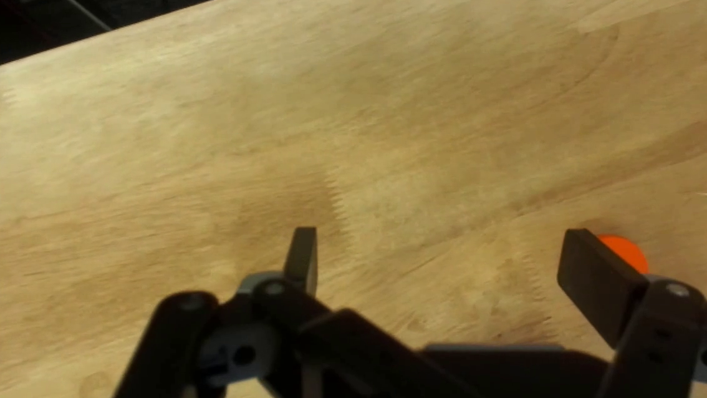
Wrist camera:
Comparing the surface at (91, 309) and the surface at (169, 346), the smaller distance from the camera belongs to the surface at (169, 346).
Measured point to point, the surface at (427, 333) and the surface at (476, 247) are 4.9 cm apart.
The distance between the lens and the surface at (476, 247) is 22.7 cm.
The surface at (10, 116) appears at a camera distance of 21.7 cm.
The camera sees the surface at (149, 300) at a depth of 22.0 cm.
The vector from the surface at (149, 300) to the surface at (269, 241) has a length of 6.3 cm.
